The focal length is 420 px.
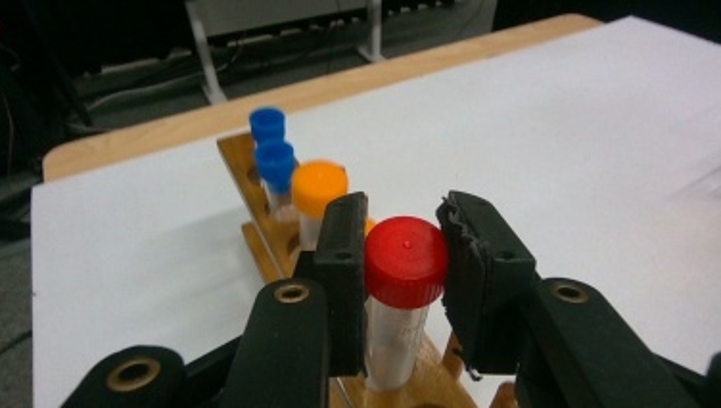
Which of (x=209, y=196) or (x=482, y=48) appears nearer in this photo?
(x=209, y=196)

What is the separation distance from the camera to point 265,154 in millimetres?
176

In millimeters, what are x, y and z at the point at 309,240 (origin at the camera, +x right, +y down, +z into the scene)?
(-20, 15, 167)

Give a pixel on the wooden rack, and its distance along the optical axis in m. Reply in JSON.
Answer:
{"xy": [417, 407], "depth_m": 0.130}

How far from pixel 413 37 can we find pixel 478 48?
5.636ft

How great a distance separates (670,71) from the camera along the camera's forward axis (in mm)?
499

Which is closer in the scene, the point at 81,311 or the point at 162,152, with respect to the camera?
the point at 81,311

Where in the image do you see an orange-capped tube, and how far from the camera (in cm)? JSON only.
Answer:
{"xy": [317, 190], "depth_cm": 15.1}

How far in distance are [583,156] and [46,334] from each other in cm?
43.1

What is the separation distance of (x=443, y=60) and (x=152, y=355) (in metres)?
0.57

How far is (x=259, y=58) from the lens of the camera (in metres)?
2.02

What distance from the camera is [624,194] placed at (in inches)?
13.22

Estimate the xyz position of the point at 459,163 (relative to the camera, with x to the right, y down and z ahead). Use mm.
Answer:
(88, -36, 369)

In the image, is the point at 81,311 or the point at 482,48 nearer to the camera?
the point at 81,311

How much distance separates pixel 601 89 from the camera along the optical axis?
18.50 inches

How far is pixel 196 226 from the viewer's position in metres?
0.32

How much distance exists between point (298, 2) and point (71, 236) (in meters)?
1.63

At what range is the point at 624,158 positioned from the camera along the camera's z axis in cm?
37.2

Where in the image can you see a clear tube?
(397, 315)

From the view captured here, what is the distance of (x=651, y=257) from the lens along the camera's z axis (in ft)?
0.94
